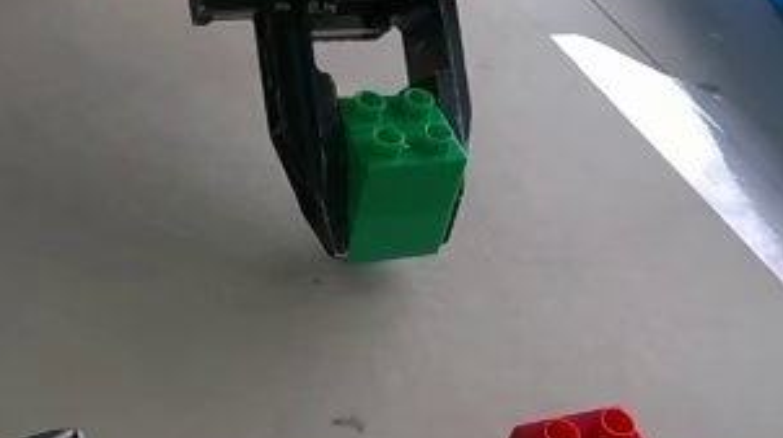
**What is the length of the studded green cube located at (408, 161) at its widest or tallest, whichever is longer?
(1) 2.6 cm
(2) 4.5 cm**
(2)

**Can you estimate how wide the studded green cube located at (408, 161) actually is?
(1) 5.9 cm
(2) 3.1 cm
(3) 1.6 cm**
(2)

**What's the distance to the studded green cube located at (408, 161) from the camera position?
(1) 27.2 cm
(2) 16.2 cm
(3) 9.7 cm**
(1)

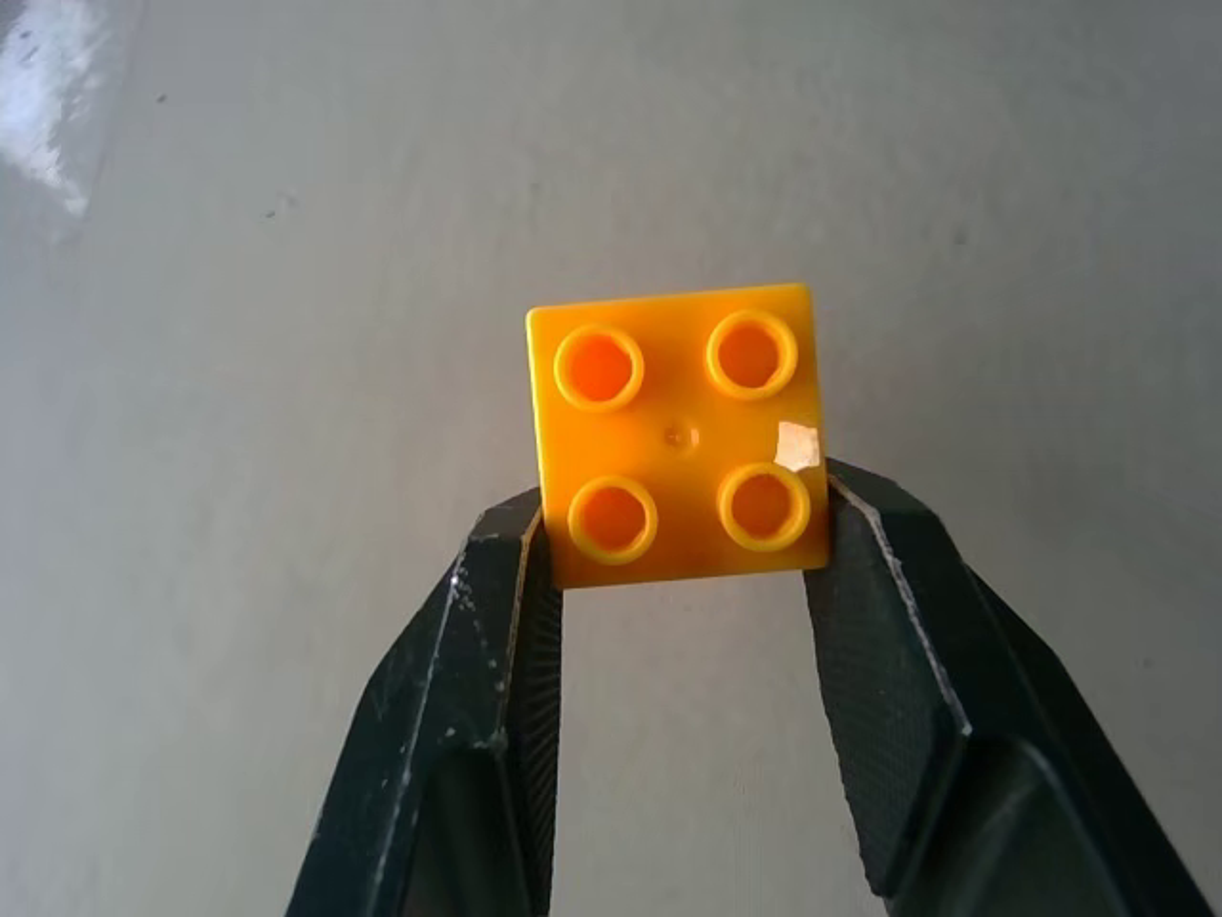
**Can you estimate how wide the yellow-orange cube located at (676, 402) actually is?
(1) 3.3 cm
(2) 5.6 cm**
(1)

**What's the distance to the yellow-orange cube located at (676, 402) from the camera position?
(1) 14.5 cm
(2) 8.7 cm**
(2)

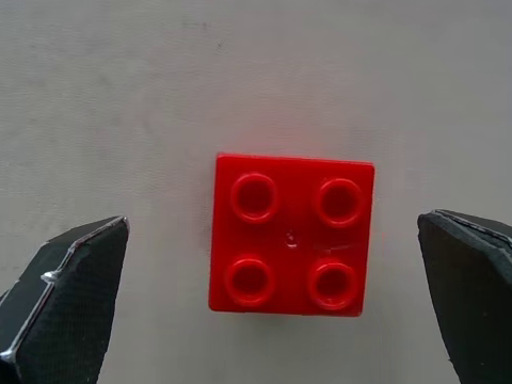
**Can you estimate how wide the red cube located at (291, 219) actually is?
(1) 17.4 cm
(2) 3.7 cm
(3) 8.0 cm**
(2)

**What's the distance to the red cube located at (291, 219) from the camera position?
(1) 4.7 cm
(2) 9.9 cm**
(2)

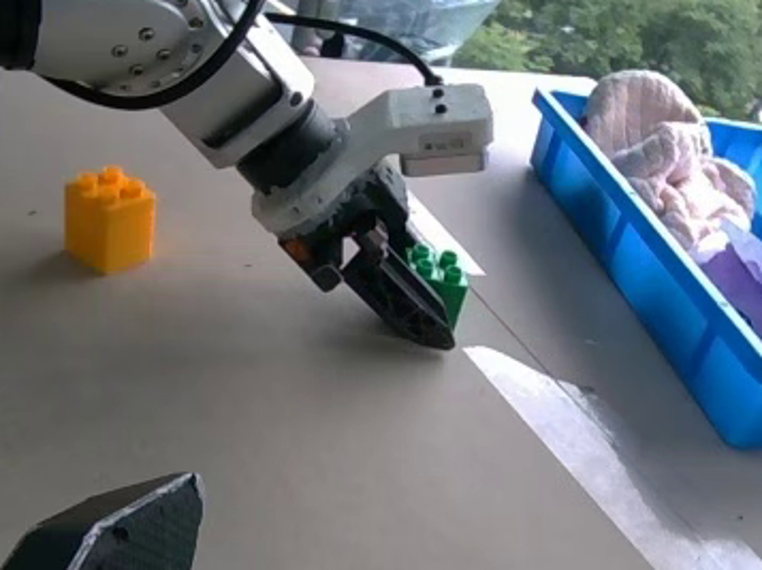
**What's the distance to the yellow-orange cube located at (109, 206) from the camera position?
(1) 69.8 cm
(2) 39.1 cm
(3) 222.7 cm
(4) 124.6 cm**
(2)

